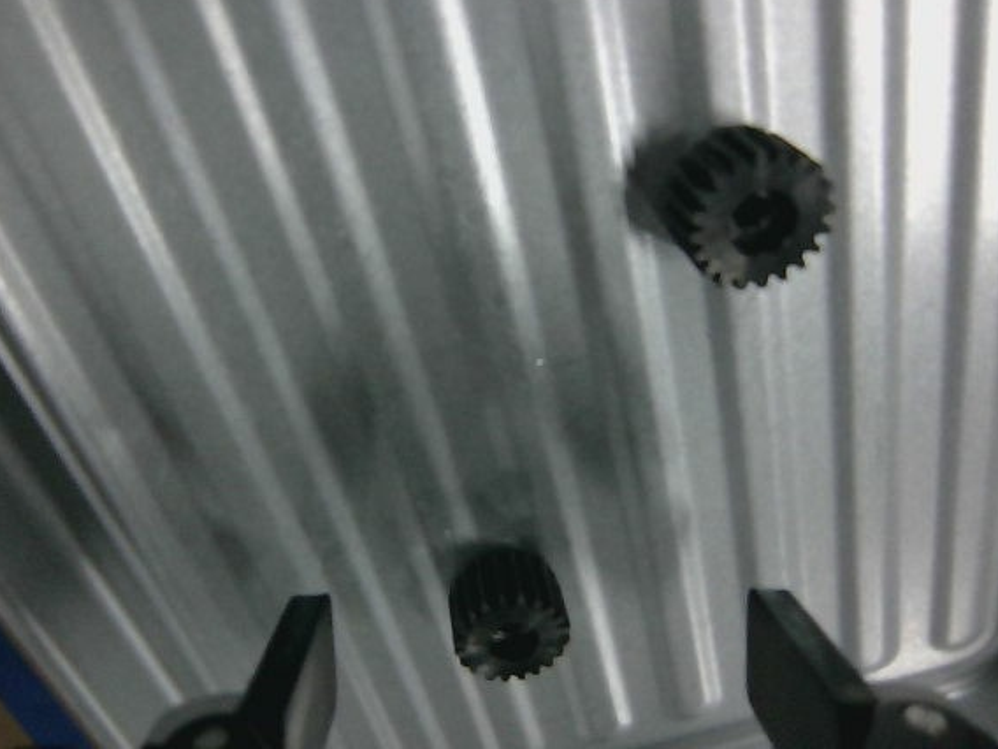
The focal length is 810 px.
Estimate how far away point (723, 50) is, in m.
0.114
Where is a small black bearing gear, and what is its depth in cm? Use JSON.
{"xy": [510, 618], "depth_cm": 14.4}
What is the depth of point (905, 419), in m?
0.149
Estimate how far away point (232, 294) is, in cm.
12.2
